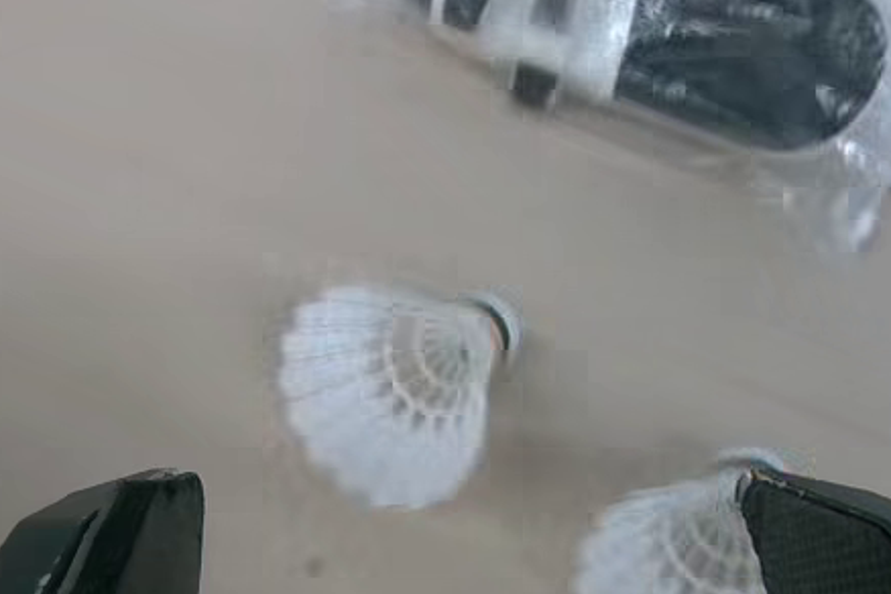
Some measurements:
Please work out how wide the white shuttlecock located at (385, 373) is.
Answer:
I'd estimate 6.0 cm.
